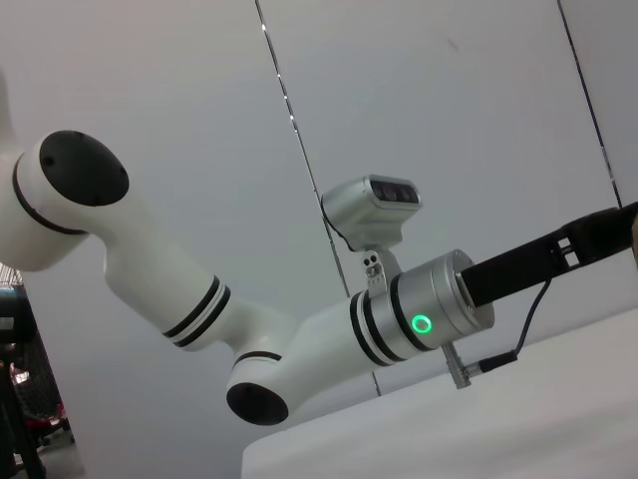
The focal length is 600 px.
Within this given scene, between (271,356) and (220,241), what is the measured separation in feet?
1.15

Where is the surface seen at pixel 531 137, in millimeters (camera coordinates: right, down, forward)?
(287, -145, 847)

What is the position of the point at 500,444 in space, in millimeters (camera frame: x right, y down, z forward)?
(159, 185, 553)

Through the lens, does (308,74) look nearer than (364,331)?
No

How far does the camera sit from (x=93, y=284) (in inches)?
31.74

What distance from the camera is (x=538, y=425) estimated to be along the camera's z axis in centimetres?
56.8

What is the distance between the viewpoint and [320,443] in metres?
0.69

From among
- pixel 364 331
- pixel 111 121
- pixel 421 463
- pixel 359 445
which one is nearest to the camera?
pixel 364 331

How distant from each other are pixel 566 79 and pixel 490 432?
1.705 ft

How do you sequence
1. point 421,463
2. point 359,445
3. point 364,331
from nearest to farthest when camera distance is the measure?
point 364,331, point 421,463, point 359,445

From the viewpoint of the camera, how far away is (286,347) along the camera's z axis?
0.49 metres

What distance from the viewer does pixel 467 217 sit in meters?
0.84

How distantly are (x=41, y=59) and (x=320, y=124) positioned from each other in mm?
370

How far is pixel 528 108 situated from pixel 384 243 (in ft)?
1.57

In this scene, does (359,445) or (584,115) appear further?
(584,115)

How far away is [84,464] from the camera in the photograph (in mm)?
795

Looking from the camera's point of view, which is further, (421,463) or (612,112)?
(612,112)

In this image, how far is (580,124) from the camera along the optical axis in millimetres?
853

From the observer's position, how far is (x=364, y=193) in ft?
1.43

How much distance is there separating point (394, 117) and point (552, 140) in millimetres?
226

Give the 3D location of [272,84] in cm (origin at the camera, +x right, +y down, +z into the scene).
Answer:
(-7.1, -21.0, 81.3)

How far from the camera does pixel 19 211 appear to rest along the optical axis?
1.409 ft

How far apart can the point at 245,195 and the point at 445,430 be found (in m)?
0.39
